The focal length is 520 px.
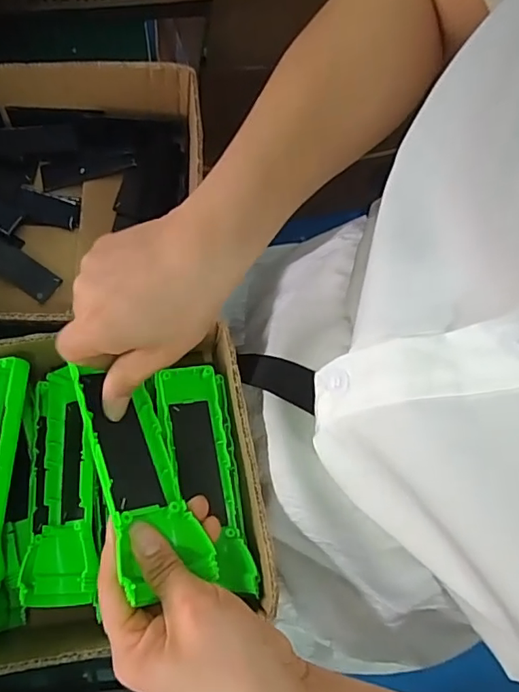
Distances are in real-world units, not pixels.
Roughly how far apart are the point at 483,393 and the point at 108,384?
187 millimetres

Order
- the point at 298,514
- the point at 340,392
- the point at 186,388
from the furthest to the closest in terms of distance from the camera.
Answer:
the point at 186,388 > the point at 298,514 > the point at 340,392

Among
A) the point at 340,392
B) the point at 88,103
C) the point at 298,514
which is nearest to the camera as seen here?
the point at 340,392

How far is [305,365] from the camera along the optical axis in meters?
0.341

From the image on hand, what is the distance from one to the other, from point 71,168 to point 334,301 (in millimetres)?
296

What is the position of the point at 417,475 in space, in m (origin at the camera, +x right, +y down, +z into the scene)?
(0.056, 0.050, 0.212)

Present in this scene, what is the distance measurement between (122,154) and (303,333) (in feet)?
0.863

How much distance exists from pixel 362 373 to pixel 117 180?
0.342 meters

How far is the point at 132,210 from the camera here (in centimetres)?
46.0

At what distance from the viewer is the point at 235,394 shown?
377 millimetres

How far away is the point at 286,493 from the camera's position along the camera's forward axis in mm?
351

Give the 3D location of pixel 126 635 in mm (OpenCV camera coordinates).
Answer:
(-65, 139, 231)

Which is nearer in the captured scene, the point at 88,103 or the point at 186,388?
the point at 186,388

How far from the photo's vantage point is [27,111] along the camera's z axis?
465mm

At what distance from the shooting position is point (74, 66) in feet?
1.410

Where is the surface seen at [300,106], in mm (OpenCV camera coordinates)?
(17, -132, 305)

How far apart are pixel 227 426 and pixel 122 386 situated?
12.2 cm

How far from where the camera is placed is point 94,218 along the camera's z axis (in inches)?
18.15

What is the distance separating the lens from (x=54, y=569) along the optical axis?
13.16 inches

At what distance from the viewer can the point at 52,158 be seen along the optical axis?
1.560 ft

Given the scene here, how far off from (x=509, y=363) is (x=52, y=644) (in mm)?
337

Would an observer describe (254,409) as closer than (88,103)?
Yes

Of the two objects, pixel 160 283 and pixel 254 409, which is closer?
pixel 160 283
